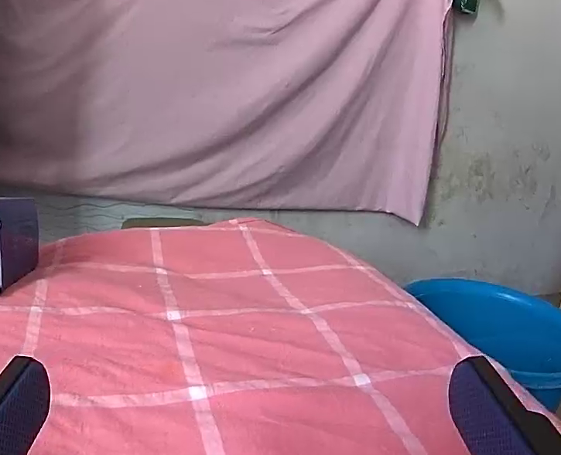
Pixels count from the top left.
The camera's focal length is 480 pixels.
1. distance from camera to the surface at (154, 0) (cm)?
Approx. 104.2 centimetres.
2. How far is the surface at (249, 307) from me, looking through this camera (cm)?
Approx. 36.7 centimetres.
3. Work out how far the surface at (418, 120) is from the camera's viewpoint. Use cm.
Approx. 130.1 centimetres.
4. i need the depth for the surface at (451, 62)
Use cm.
Approx. 135.1 centimetres.
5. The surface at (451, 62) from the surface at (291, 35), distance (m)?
Approx. 0.540 metres.
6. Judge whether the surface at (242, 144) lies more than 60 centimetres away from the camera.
Yes.
